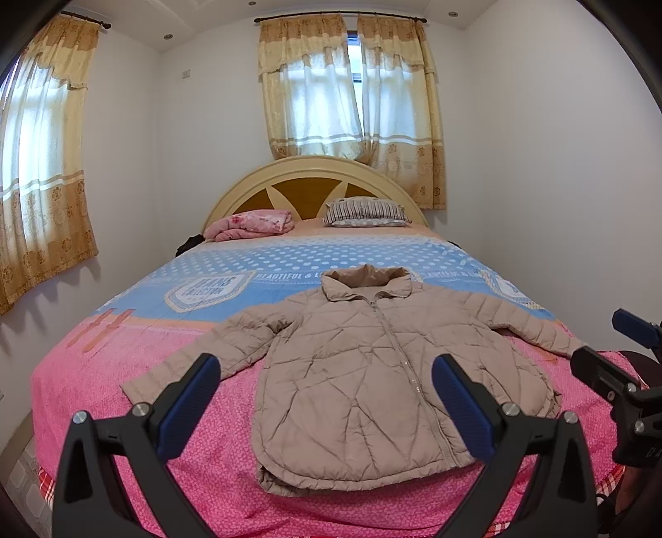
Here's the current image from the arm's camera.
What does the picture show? A robot's grippers reach toward a tan quilted jacket laid out on a colorful bed in a white-walled bedroom with curtained windows.
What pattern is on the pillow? Striped
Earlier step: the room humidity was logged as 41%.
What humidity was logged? The logged humidity was 41%.
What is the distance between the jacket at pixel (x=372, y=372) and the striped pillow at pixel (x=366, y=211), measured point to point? 148.0 centimetres
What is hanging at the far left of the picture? It is a yellowish patterned curtain.
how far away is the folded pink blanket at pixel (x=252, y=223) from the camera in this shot 149.3 centimetres
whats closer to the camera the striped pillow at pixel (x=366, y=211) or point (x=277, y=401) Point (x=277, y=401)
